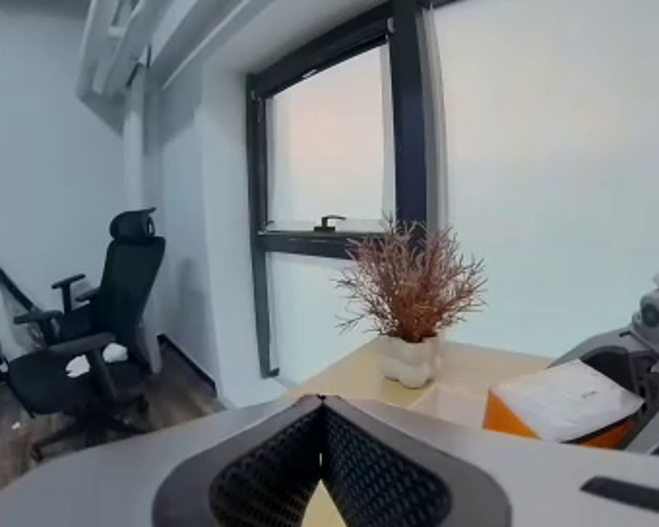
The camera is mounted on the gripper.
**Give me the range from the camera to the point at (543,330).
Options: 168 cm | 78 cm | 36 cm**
78 cm

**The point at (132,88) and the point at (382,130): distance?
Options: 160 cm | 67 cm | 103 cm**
160 cm

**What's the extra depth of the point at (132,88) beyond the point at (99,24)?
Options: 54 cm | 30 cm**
54 cm

